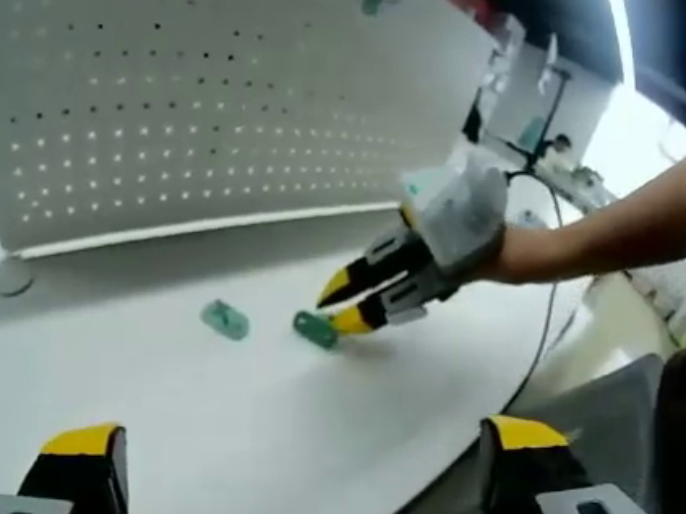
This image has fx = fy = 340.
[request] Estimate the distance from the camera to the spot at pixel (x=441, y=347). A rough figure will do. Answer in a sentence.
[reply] That's 364 mm.
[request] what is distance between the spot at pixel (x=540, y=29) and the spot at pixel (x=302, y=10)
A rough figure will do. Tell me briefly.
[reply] About 5567 mm, straight-line.
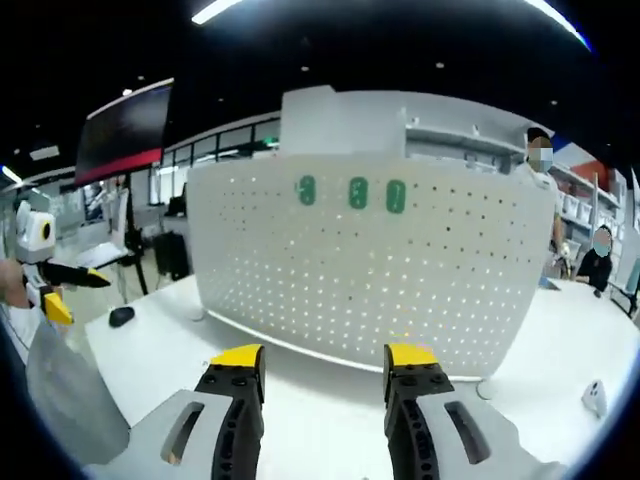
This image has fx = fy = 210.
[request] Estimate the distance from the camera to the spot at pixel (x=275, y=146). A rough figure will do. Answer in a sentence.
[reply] That's 3582 mm.
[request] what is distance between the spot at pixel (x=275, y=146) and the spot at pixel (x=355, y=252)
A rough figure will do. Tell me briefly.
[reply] About 3905 mm, straight-line.
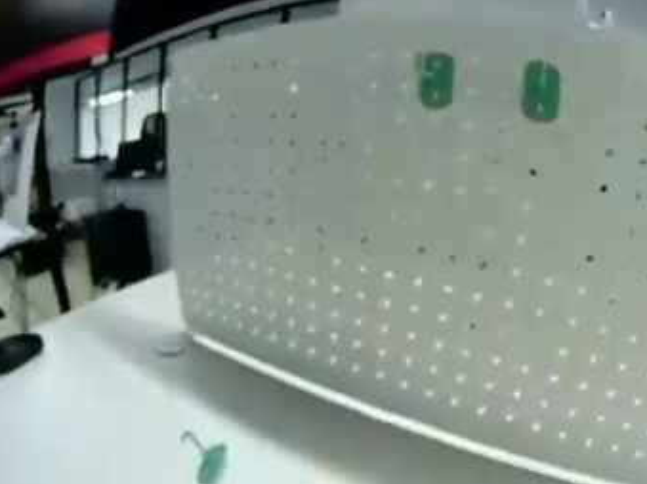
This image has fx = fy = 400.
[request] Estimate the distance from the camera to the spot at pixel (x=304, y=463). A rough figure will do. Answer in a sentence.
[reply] That's 311 mm.
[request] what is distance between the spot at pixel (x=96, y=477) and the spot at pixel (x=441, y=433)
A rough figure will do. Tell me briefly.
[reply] About 328 mm, straight-line.
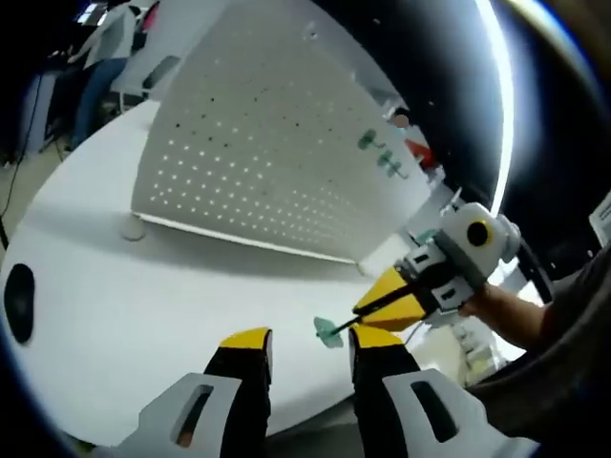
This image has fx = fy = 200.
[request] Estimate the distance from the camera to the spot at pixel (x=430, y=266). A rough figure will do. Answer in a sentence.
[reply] That's 165 mm.
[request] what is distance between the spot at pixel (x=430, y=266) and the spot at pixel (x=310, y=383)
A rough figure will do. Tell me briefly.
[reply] About 259 mm, straight-line.
